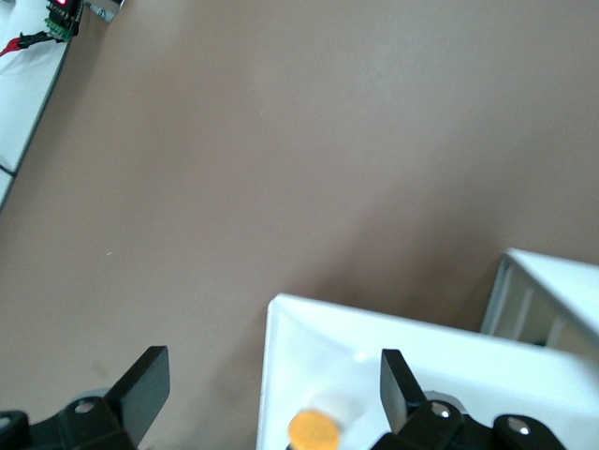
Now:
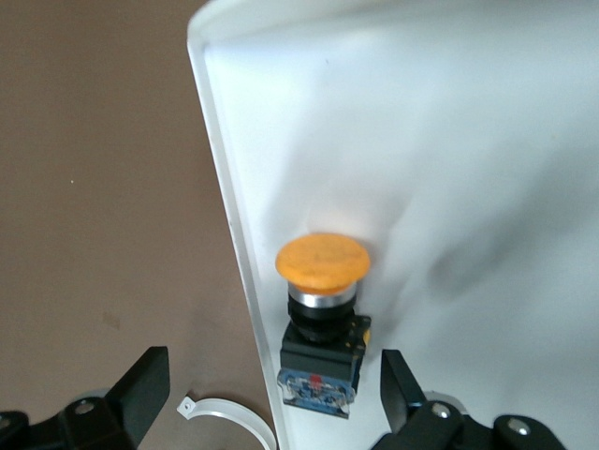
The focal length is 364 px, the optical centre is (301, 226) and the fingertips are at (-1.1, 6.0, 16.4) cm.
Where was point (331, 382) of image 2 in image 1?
out of view
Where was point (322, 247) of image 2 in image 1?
[316, 427]
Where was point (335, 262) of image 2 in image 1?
[322, 442]
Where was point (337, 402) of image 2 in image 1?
out of view
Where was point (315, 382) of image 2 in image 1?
out of view
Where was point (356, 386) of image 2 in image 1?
out of view
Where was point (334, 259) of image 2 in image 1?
[321, 439]
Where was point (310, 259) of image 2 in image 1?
[309, 434]
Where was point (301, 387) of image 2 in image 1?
out of view
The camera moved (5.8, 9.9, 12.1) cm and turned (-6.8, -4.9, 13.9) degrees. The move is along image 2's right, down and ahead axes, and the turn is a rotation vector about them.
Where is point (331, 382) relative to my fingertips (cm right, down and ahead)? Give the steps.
Match in image 1: out of view, so can't triangulate
Depth ≈ 16.4 cm
Right of the camera = (x − centre x) × depth / focal length = (331 − 301) × 16.4 / 364 = 1.4 cm
Down from the camera = (y − centre y) × depth / focal length = (382 − 226) × 16.4 / 364 = 7.0 cm
From the fingertips = (right, down, depth) − fingertips = (1.4, 7.0, 16.4) − (-1.1, 6.0, 16.4) = (2.5, 1.0, 0.0) cm
Would closing now pinch that exact spot? maybe
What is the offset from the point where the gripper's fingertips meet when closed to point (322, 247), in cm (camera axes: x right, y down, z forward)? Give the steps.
Match in image 1: (316, 427)
Lens distortion: small
Corrected for the turn = (316, 427) rotated by (6.8, 4.9, -13.9) degrees = (386, 364)
Shift in y = 364 − 247 = 117 px
Pixels from centre = 364 − 226 = 138 px
Depth = (focal length × move down − pixels from centre × move ahead) / shift = (364 × 9.9 − 138 × 12.1) / 117 = (3603.6 − 1669.8) / 117 = 1933.8 / 117 = 16.5 cm
Right of the camera = (x − centre x) × depth / focal length = (322 − 301) × 16.5 / 364 = 1.0 cm
Down from the camera = (y − centre y) × depth / focal length = (247 − 226) × 16.5 / 364 = 1.0 cm
From the fingertips = (right, down, depth) − fingertips = (1.0, 1.0, 16.5) − (-1.1, 6.0, 16.4) = (2.1, -5.0, 0.1) cm
Would closing now pinch that exact spot? no
